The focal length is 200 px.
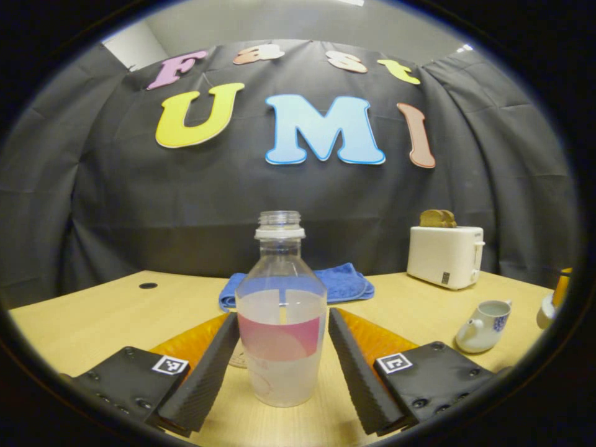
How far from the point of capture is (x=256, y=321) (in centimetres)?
10.8

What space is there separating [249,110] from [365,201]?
0.508 meters

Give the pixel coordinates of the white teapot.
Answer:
(480, 326)

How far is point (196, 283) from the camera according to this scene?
19.87 inches

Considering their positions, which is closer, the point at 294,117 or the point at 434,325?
the point at 434,325

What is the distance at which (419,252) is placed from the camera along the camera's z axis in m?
0.509

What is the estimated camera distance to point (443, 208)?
588 millimetres

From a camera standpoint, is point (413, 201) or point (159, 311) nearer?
point (159, 311)

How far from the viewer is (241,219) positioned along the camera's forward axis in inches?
21.48

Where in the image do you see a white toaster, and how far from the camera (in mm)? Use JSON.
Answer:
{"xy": [445, 248], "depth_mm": 407}

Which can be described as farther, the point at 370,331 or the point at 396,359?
the point at 370,331

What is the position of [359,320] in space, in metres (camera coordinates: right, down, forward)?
(0.045, 0.077, 0.120)

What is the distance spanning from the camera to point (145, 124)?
1.751 feet

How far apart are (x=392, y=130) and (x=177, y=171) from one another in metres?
0.754

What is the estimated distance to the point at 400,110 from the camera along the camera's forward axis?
590mm

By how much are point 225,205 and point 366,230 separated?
1.388 feet

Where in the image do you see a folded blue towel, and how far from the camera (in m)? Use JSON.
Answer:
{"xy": [345, 282], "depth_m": 0.461}

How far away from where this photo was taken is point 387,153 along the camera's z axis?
0.573 m

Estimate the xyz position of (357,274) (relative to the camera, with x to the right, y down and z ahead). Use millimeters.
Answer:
(175, 166, 538)

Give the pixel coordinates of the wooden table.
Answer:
(87, 317)

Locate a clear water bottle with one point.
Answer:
[279,323]

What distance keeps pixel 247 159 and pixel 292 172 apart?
143 millimetres
